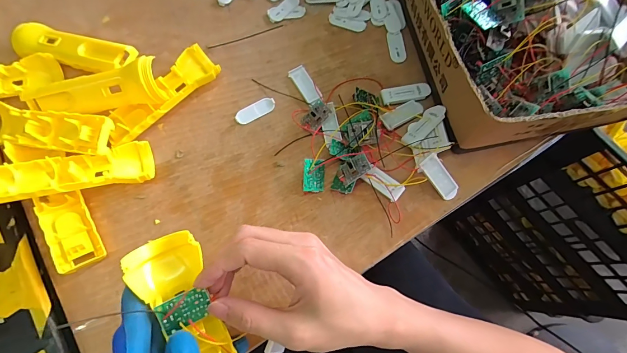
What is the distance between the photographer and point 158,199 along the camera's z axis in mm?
361

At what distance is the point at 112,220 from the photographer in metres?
0.353

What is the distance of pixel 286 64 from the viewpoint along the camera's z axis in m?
0.408

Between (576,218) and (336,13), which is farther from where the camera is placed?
(576,218)

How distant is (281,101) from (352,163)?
124mm

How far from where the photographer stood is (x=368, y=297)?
0.254 m

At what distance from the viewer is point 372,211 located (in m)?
0.353

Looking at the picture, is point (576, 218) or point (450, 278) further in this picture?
point (450, 278)

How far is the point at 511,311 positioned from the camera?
3.108ft

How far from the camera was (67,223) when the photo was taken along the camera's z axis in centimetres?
34.0

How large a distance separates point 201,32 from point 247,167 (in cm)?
20.4

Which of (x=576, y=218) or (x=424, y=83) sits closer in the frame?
(x=424, y=83)

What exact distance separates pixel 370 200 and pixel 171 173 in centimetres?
22.8

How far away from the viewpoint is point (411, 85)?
0.391 meters

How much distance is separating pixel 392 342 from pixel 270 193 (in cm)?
18.9

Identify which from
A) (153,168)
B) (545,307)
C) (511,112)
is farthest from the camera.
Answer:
(545,307)

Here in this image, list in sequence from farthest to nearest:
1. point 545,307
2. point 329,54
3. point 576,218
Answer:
point 545,307
point 576,218
point 329,54

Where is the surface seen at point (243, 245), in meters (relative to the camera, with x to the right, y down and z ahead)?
(-0.049, 0.049, 0.226)

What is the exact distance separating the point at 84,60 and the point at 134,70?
10.1cm

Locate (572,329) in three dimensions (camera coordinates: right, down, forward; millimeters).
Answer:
(814, 479, 1010)

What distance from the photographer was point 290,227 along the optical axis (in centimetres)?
34.9

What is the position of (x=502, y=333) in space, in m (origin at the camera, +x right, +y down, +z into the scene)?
(0.192, 0.159, 0.326)

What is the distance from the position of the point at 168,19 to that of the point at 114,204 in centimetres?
25.6
